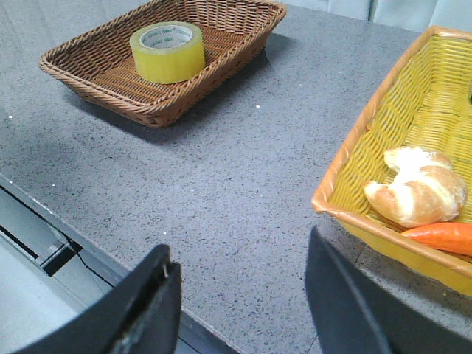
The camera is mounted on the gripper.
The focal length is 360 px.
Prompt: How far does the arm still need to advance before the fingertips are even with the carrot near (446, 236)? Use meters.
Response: About 0.177 meters.

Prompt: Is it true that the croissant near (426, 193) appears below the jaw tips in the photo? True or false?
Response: False.

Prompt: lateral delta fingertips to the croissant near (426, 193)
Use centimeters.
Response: Close to 16.7 centimeters to the right.

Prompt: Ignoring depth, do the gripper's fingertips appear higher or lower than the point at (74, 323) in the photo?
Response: In the photo, the gripper's fingertips appear higher than the point at (74, 323).

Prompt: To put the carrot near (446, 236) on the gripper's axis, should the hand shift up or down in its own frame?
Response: Shift down.

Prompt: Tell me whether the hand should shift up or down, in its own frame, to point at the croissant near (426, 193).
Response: Move the gripper down.

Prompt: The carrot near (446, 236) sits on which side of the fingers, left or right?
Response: I'd say right.

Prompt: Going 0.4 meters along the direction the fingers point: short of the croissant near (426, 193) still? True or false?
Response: false

